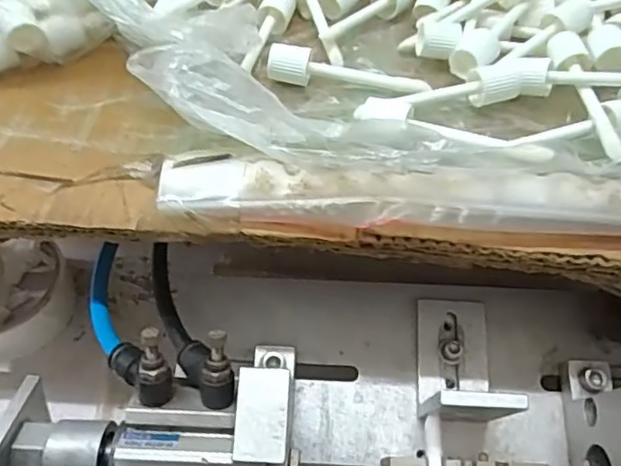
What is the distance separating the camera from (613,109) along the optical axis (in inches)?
11.23

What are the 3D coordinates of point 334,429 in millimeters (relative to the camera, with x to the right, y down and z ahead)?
(12, 98, 299)

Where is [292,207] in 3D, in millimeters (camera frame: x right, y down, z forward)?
(-7, -10, 242)

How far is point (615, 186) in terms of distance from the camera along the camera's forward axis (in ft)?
0.804

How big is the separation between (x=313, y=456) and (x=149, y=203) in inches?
5.72

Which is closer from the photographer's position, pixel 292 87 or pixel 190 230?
pixel 190 230

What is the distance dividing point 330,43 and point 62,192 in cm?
15.7

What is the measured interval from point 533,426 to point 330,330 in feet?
0.366

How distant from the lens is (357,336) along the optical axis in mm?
317

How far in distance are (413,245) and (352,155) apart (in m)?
0.045

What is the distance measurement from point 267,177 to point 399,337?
12.0cm

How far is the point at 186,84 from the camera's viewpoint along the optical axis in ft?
0.862

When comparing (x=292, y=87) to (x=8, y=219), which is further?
(x=292, y=87)

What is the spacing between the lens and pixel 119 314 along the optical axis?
389 millimetres

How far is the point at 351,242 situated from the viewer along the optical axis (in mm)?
247

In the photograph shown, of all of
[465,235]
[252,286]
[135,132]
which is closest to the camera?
[465,235]

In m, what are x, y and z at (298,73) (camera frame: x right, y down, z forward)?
(-0.006, -0.080, 0.301)

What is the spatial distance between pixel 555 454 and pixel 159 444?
0.190 meters

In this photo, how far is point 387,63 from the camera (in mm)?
323

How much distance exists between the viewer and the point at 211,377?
24.1cm

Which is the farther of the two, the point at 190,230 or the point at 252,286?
the point at 252,286

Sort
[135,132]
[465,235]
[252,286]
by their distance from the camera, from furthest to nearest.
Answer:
1. [252,286]
2. [135,132]
3. [465,235]

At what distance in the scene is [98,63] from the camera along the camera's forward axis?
32.7 cm
